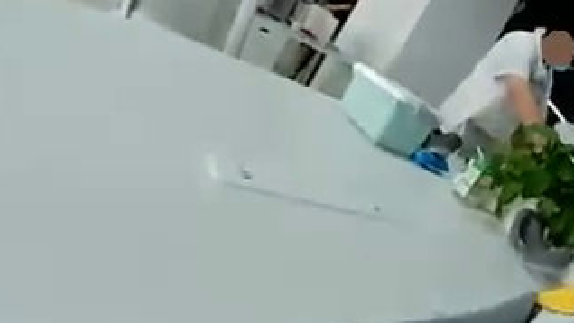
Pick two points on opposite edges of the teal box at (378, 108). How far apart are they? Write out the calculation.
Actual size ~ 23.8 cm
Edges: (347, 87), (425, 139)
Size in the image = sqrt((425 - 347)**2 + (139 - 87)**2) = 94 px
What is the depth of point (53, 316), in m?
0.152
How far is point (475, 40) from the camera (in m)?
3.348
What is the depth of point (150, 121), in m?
0.395
